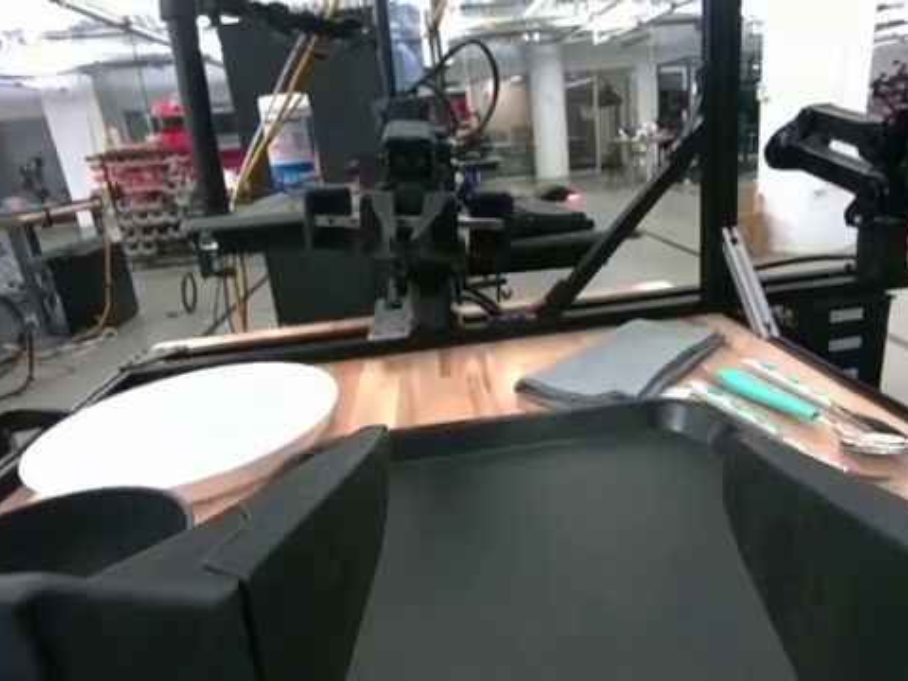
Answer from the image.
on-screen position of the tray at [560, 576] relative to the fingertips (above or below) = below
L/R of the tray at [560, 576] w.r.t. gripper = right
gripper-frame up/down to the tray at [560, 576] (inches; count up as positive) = -7.2
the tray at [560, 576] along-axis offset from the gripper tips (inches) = 7.1
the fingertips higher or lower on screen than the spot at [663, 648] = higher
